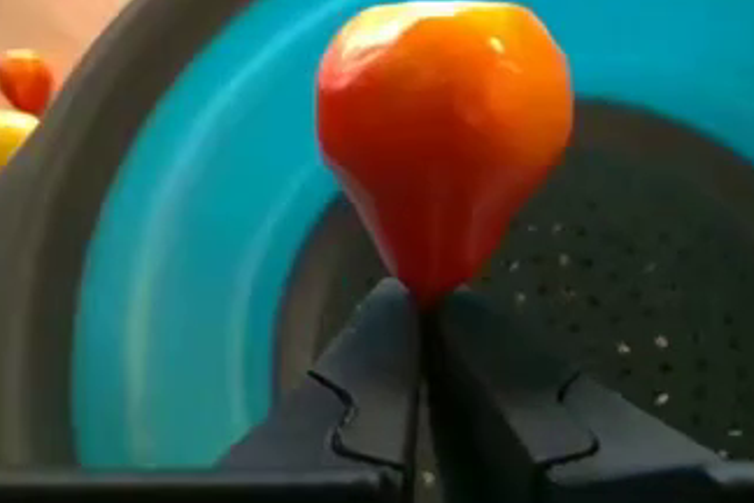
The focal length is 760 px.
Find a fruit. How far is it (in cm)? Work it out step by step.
Pixel: (443, 80)
Edges: (345, 188), (564, 60)
Size in the image = √((564 − 345)² + (188 − 60)²) = 254 px
Physical size ≈ 3.1 cm
Distance from the camera = focal length × physical size ÷ size in the image = 760 × 3.1 ÷ 254 = 9.3 cm
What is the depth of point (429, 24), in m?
0.088
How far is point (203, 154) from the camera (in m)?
0.167
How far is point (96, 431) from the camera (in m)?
0.131
